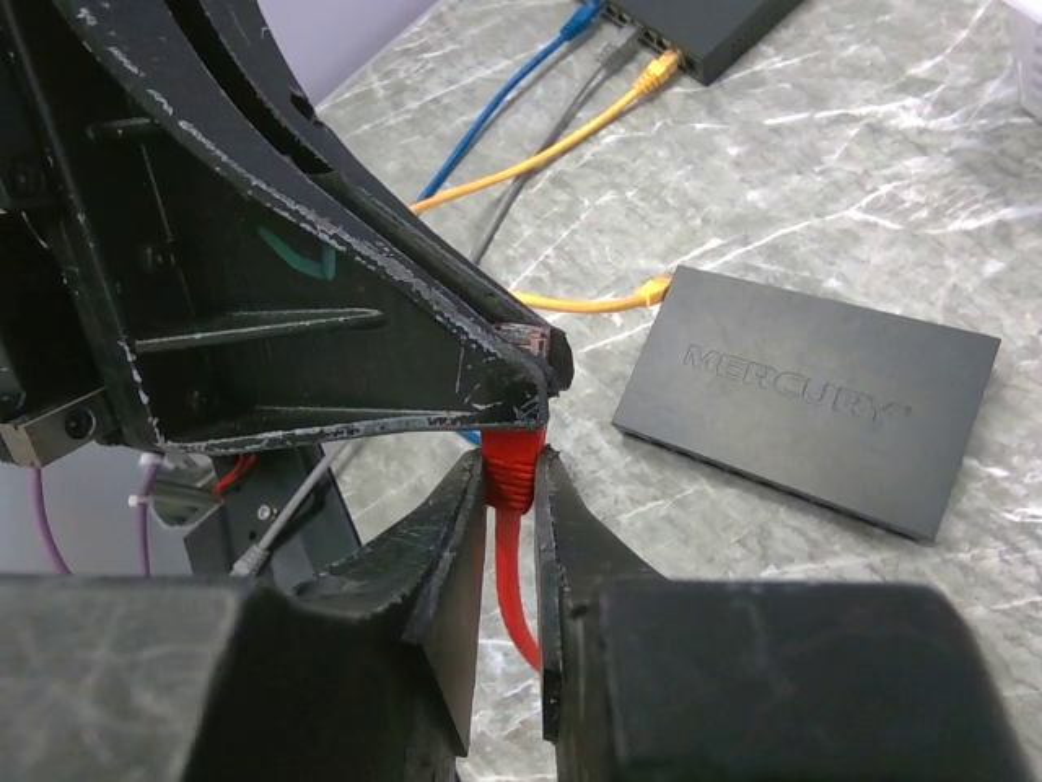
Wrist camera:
Operator: Please work out how wide the black switch at (813, 416) is. Use cm.
Robot: About 9.9 centimeters, judging by the image.
Operator: I need the length of the black switch at (813, 416). Use cm.
Robot: It's about 15.8 centimeters long.
Operator: So how far is the black switch at (813, 416) from the red plug at (512, 461)? Use cm.
Robot: Looks like 21.9 centimeters.
Operator: The black switch at (813, 416) is how far from the camera? Use cm.
Robot: I'd say 30.9 centimeters.
